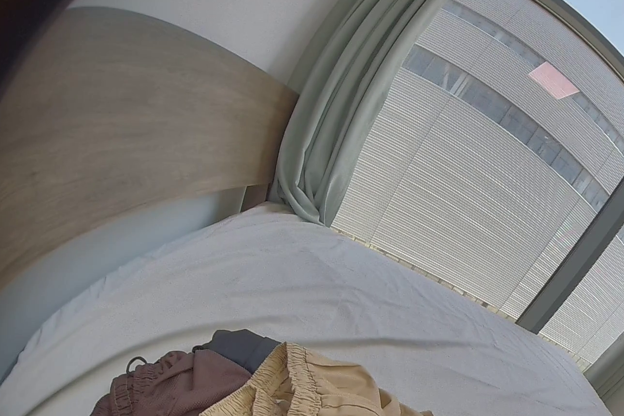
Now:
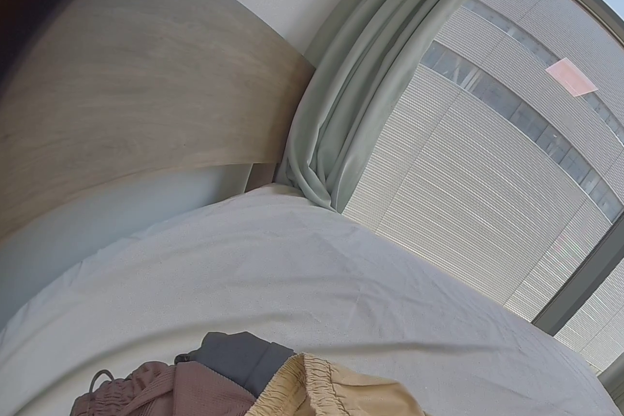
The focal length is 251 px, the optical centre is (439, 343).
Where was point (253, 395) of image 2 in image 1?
[250, 372]
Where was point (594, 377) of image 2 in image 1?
[577, 369]
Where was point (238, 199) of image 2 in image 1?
[236, 219]
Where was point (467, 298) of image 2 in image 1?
[446, 300]
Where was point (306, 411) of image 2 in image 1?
[288, 384]
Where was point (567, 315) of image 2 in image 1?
[549, 313]
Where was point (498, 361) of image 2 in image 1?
[469, 355]
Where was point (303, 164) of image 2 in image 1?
[291, 184]
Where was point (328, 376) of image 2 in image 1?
[304, 358]
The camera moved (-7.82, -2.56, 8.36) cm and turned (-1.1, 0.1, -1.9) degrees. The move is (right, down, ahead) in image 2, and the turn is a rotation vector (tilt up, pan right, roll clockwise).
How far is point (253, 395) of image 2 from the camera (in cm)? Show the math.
Match in image 1: (250, 372)
Lens distortion: too large to triangulate
Depth ≈ 21.3 cm
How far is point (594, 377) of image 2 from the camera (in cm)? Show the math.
Match in image 1: (577, 369)
Lens distortion: too large to triangulate
Depth ≈ 135.2 cm
